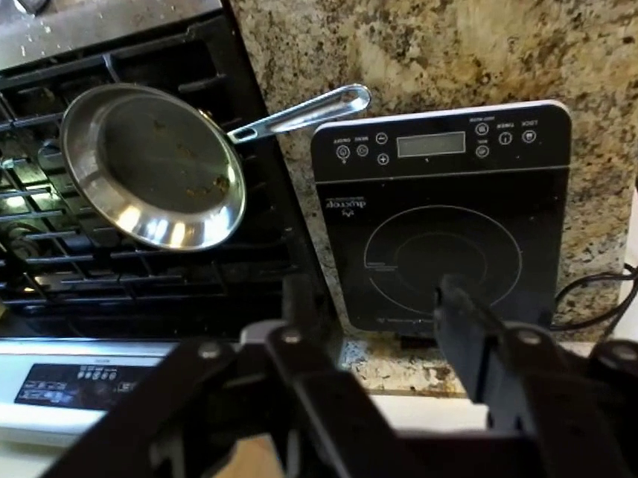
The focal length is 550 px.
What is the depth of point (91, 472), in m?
0.09
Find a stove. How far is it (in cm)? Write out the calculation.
Pixel: (443, 181)
Edge pixels: (329, 235), (563, 211)
Size in pixels = sqrt((563 - 329)^2 + (235 - 211)^2) = 235 px
Actual size ≈ 28.7 cm
Distance = focal length * actual size / size in pixels = 550 * 28.7 / 235 = 67.2 cm
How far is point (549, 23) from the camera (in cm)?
56.5
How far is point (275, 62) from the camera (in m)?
0.67
